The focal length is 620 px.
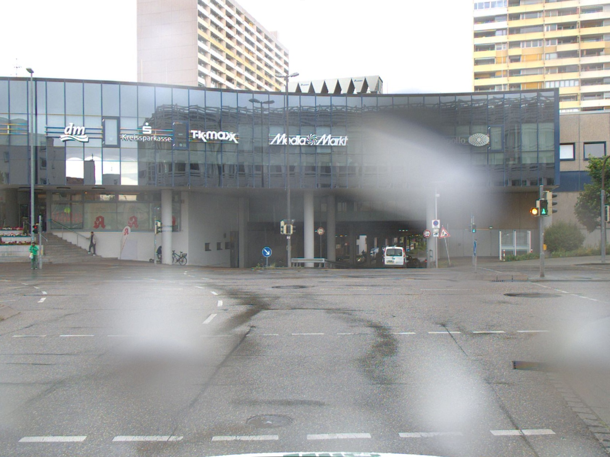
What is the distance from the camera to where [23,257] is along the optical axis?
41.7m

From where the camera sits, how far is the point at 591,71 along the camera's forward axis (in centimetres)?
677

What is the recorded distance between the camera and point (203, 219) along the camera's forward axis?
5213cm

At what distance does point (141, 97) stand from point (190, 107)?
346cm

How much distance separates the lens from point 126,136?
42.8 m

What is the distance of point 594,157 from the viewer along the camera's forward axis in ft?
154

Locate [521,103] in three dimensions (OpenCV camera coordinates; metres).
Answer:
(16.40, -9.08, 46.75)

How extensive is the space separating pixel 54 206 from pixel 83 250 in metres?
3.92

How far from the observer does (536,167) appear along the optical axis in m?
46.5

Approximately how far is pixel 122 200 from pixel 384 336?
41840mm

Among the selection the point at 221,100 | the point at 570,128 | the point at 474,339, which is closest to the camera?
the point at 474,339

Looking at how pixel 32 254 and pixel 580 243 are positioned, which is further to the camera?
pixel 580 243

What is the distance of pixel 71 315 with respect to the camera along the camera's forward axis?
39.4ft

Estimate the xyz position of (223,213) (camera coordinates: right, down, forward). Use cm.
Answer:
(-742, -136, 5633)

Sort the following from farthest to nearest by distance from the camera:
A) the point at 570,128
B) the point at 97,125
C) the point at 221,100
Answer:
the point at 570,128 → the point at 221,100 → the point at 97,125

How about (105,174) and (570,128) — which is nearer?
(105,174)

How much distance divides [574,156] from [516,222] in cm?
709

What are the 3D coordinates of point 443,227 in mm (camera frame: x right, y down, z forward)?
(10242, -86, 45409)

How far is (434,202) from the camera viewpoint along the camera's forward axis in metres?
50.6

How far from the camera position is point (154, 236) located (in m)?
48.6

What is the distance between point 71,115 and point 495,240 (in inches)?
1418

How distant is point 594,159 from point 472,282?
31.3 m

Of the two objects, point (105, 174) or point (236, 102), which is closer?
point (105, 174)
